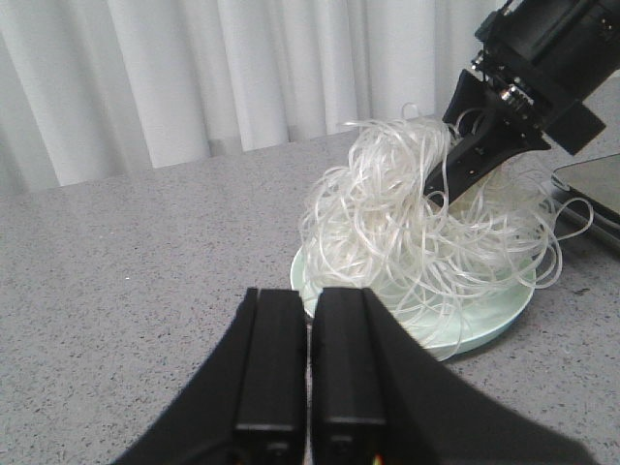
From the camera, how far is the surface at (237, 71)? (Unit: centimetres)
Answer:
around 65.2 centimetres
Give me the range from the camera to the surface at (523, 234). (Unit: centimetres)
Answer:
around 32.0 centimetres
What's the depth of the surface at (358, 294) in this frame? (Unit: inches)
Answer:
around 4.5 inches
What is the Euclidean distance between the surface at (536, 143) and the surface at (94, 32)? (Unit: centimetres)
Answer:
around 58.0 centimetres
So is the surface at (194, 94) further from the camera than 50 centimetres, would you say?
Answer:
yes
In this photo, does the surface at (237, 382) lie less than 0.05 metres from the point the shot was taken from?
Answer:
no
